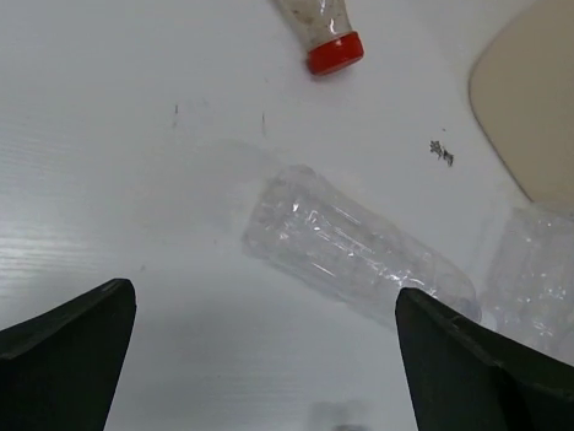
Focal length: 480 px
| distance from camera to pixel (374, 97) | 40.3 centimeters |
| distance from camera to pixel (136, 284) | 29.5 centimeters |
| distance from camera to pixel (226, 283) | 32.1 centimeters |
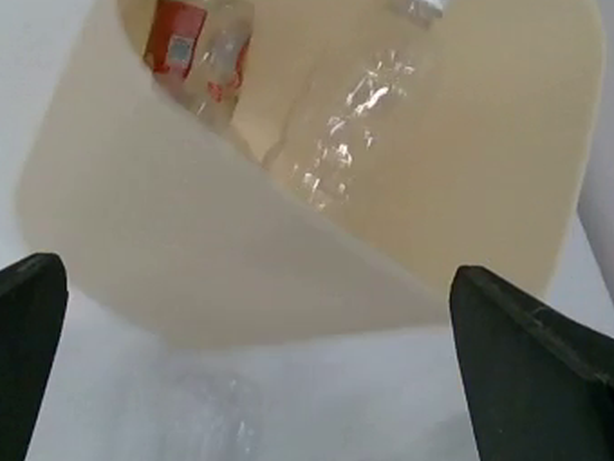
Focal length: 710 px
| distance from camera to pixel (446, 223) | 36.4 centimeters |
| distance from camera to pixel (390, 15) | 37.5 centimeters |
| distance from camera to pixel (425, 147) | 40.9 centimeters |
